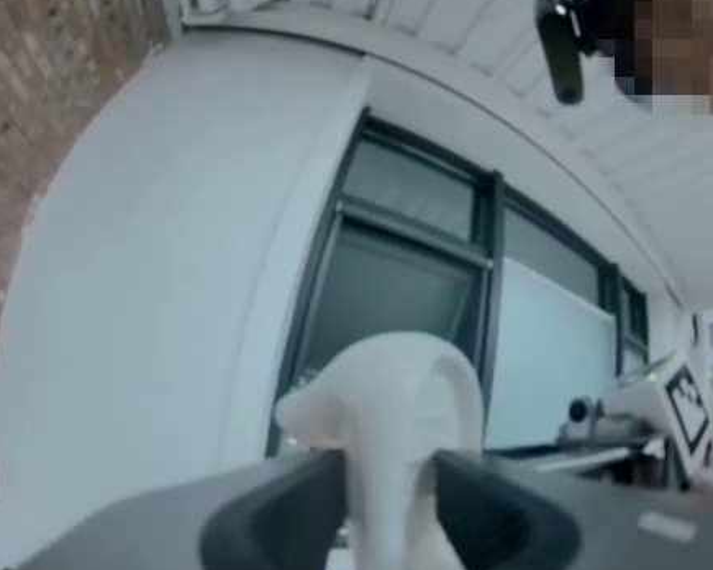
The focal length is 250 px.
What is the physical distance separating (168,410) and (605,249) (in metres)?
3.175

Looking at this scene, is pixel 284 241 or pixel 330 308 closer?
pixel 284 241

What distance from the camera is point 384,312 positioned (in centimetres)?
119.1

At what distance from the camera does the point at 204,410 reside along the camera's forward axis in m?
0.564

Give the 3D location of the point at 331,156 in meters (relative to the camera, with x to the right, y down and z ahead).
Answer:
(-0.096, -0.469, 0.878)

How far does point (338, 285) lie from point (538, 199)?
163.3 cm

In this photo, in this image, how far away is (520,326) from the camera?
1.317m

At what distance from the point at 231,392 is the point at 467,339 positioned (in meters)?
1.096

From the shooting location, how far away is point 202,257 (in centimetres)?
68.9

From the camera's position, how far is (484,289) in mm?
1217

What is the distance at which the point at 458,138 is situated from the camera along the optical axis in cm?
138.3

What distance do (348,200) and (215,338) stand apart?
2.612ft

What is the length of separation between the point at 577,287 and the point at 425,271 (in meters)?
1.531

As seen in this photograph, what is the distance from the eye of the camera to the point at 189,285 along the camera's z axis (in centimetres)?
65.9

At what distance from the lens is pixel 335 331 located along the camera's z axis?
3.686ft

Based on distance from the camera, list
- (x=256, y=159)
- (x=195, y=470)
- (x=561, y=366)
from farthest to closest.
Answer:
(x=561, y=366) → (x=256, y=159) → (x=195, y=470)

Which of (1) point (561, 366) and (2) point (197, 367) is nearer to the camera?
(2) point (197, 367)

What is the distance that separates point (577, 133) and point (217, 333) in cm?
221.5

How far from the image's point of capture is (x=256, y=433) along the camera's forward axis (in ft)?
1.867

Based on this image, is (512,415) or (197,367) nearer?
(197,367)

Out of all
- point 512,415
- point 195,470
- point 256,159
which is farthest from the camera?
point 512,415

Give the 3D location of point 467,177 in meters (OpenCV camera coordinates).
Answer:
(0.724, -0.747, 1.530)

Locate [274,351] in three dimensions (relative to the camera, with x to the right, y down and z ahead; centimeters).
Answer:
(-23.1, 17.9, 66.1)
